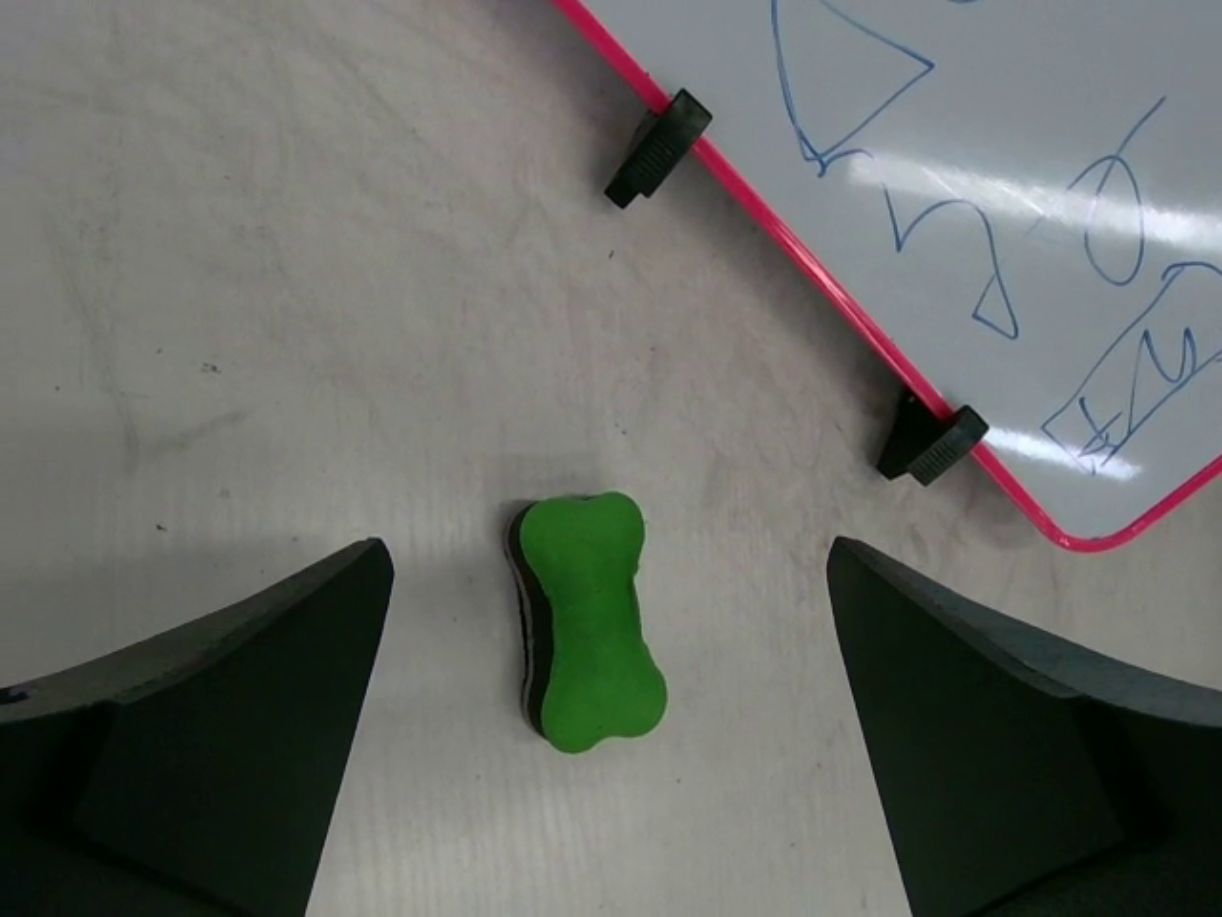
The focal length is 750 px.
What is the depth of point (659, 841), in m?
0.237
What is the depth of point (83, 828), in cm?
6.5
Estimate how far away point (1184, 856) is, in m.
0.061
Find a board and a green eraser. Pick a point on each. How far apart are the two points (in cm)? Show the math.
Board: at (990, 172), depth ≈ 24.1 cm
Green eraser: at (592, 686), depth ≈ 21.3 cm
Difference in the image plane ≈ 20.4 cm
Depth difference = 24.1 - 21.3 = 2.8 cm
Straight-line distance = √(difference in the image plane² + depth difference²) = √(20.4² + 2.8²) = 20.6 cm
